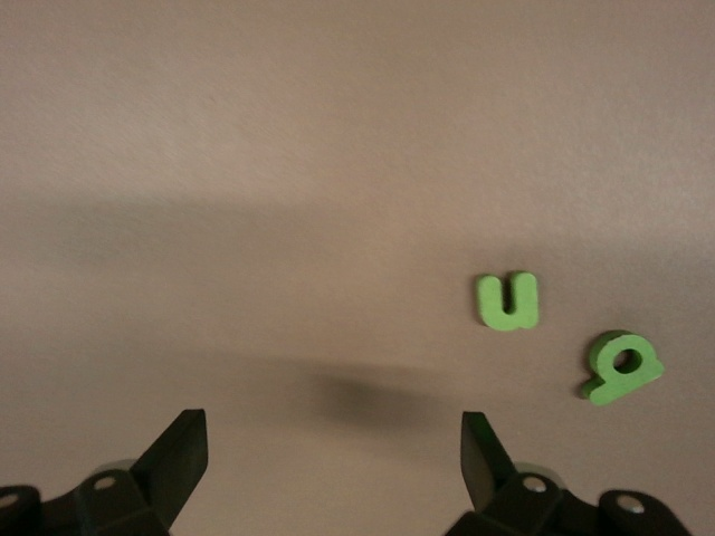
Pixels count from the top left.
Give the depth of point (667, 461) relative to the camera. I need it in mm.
I'd estimate 192 mm.

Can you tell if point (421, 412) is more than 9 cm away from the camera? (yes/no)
yes

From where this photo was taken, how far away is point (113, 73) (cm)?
18.8 cm.

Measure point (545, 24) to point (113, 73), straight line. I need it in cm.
18.3 cm

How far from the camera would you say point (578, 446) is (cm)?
Point (578, 446) sits about 19.4 cm away.

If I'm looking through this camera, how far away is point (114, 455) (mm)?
Estimated at 216 mm.

